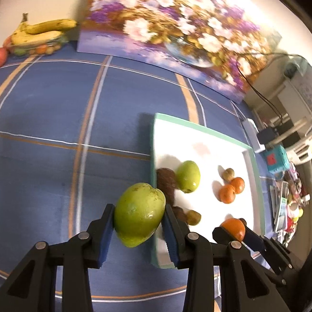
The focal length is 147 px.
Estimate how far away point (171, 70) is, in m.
0.35
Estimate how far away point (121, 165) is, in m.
0.21
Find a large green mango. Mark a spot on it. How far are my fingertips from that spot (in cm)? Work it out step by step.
Where the fingertips would meet: at (135, 206), depth: about 13.1 cm
Large green mango: at (139, 217), depth: about 8.3 cm
Forward = object depth - fingertip depth = 8.3 - 13.1 = -4.8 cm
Right of the fingertips: about 0.2 cm
Down from the fingertips: about -0.6 cm
Total distance = sqrt(forward^2 + right^2 + down^2) = sqrt((-4.8)^2 + 0.2^2 + (-0.6)^2) = 4.8 cm
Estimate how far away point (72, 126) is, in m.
0.20
